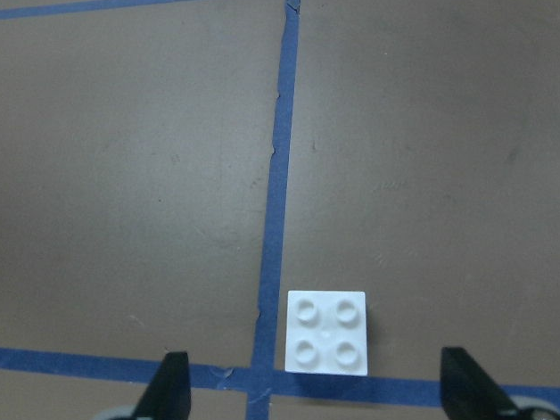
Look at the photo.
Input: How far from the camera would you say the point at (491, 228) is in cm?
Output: 18.8 centimetres.
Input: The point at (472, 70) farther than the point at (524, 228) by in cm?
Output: 3.6 centimetres.
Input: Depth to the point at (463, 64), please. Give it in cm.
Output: 22.4 centimetres.
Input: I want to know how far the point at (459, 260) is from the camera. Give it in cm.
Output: 18.5 centimetres.
